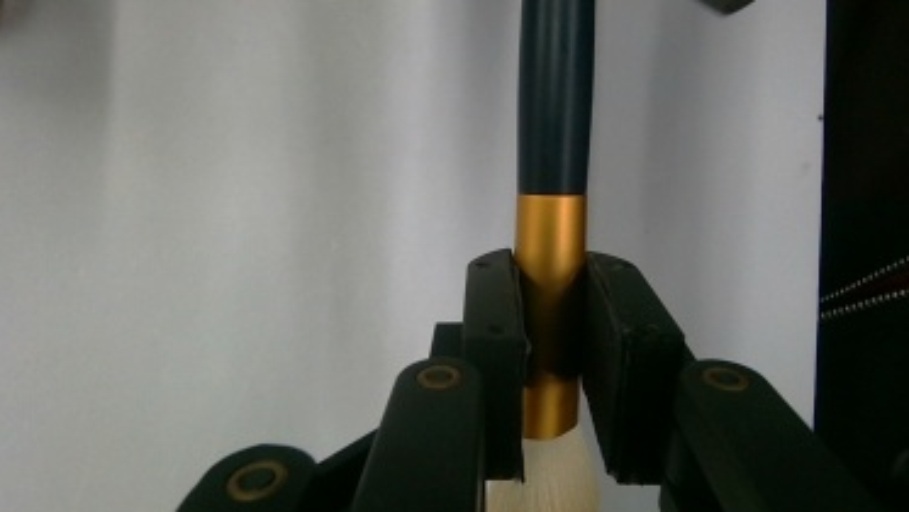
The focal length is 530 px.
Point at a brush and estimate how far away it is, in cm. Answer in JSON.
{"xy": [542, 508], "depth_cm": 9.4}
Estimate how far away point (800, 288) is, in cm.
20.2
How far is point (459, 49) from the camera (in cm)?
18.6
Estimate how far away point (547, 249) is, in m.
0.087
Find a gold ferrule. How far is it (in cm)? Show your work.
Pixel: (549, 213)
Endpoints: (543, 438), (551, 196)
Apparent size = √((551 - 543)² + (438 - 196)²) = 242 px
Physical size ≈ 4.3 cm
Distance = focal length × physical size / apparent size = 530 × 4.3 / 242 = 9.4 cm
